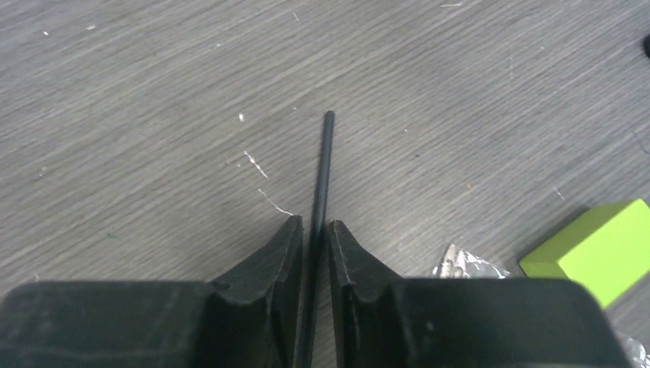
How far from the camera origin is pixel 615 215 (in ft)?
0.45

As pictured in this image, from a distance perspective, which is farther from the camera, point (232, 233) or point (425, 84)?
point (425, 84)

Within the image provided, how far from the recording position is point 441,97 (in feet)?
0.55

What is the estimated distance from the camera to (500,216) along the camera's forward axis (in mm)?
158

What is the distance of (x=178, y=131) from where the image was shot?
6.20 inches

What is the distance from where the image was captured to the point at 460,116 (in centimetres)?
16.7

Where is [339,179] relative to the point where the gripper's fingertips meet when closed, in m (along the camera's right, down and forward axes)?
(0.012, -0.022, 0.008)

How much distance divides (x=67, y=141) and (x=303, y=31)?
12.6 centimetres

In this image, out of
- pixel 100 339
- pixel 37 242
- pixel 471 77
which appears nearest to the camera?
pixel 100 339

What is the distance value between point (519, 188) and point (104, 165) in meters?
0.20

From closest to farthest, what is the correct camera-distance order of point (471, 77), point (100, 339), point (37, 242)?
1. point (100, 339)
2. point (37, 242)
3. point (471, 77)

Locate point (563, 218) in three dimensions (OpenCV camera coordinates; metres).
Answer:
(0.118, 0.015, 0.159)

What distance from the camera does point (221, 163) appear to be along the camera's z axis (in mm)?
155

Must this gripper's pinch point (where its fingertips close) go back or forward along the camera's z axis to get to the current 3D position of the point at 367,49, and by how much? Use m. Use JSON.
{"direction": "forward", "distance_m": 0.023}

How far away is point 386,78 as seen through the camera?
16.9cm

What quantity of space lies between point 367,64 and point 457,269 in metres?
0.11

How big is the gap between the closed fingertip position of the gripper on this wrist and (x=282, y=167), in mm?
32

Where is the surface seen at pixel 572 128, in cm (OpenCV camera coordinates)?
(13.0, -3.1, 17.0)

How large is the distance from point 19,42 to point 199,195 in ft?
0.39

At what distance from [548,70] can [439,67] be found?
0.06 metres

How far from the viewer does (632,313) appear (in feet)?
0.50

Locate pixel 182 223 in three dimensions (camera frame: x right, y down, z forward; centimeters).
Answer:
(-6.2, 1.6, 14.9)

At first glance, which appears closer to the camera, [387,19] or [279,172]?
[279,172]

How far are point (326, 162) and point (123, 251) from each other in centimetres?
9.8

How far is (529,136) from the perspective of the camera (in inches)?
6.59

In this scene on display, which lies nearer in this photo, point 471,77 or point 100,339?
point 100,339

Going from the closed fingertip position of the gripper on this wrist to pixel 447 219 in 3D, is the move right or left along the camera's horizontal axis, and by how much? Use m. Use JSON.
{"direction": "right", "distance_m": 0.063}
